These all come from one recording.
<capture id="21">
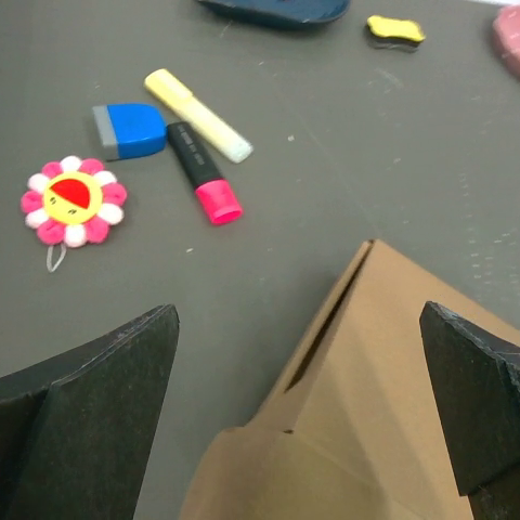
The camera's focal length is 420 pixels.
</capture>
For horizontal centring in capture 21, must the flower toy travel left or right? right
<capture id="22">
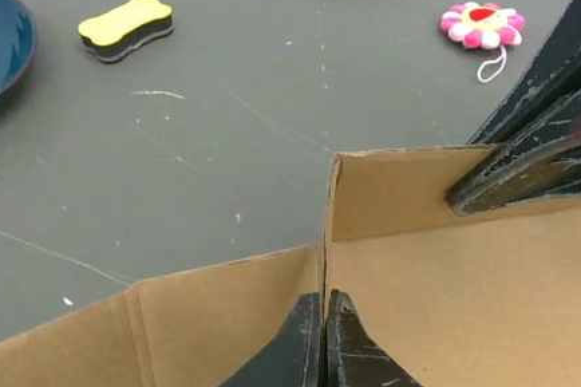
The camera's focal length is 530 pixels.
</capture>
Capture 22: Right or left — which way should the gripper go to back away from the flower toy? left
